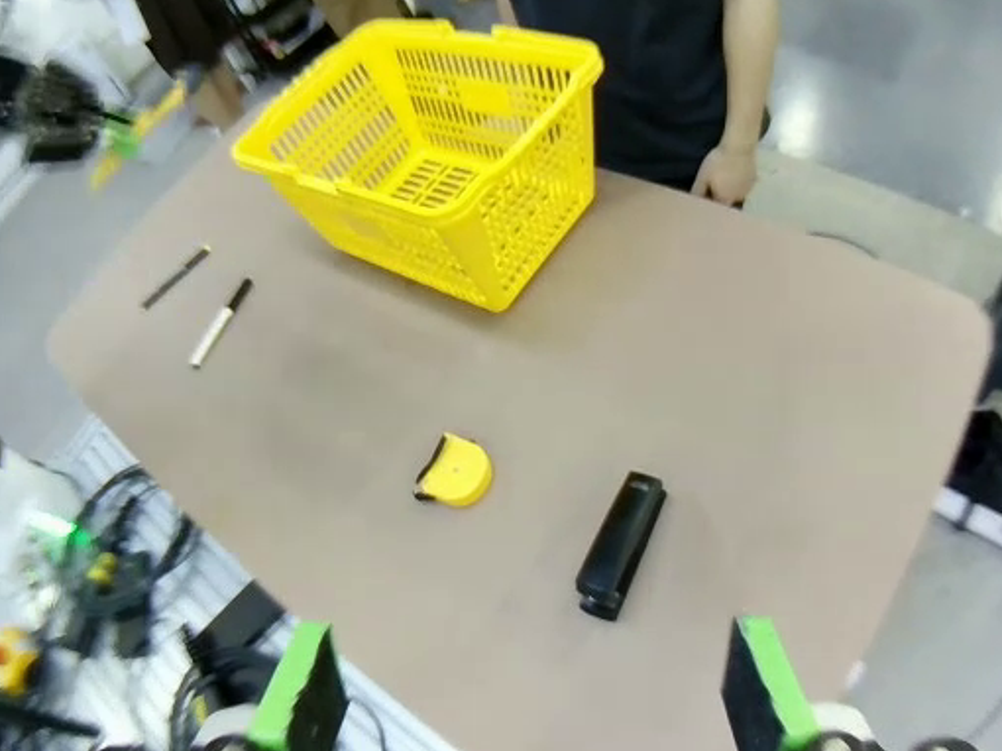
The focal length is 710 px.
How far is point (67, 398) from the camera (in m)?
2.279
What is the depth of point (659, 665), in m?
0.523
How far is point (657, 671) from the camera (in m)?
0.521
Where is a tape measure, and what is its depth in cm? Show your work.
Position in the image: (458, 472)
Edge pixels: (442, 504), (473, 442)
Span in pixels = √((473 - 442)² + (504 - 442)²) = 69 px
Real span ≈ 6.1 cm
Depth = focal length · real span / span in pixels = 710 · 6.1 / 69 = 62.8 cm
